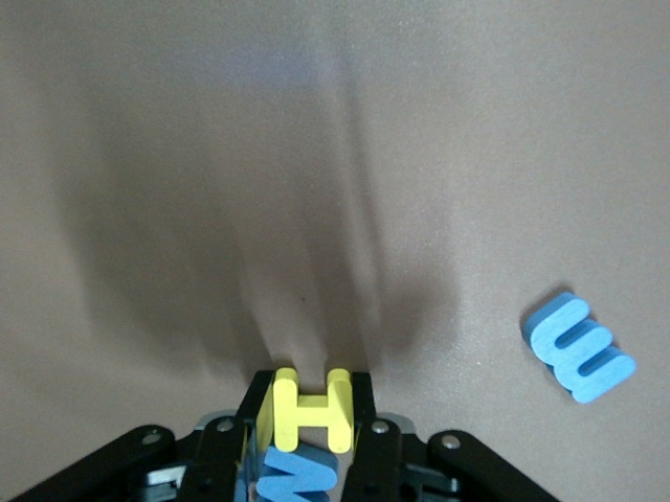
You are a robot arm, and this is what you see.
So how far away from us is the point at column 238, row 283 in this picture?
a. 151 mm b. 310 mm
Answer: a.
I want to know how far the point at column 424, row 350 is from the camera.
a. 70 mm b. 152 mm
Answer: b.
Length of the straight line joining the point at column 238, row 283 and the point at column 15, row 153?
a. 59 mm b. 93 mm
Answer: b.
